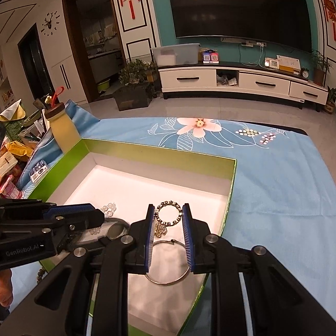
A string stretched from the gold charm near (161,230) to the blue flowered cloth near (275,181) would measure 20.3 cm.
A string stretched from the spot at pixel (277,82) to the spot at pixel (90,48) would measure 379.4 cm.
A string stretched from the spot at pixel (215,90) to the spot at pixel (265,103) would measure 59.1 cm.
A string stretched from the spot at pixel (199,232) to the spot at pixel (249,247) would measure 12.9 cm.
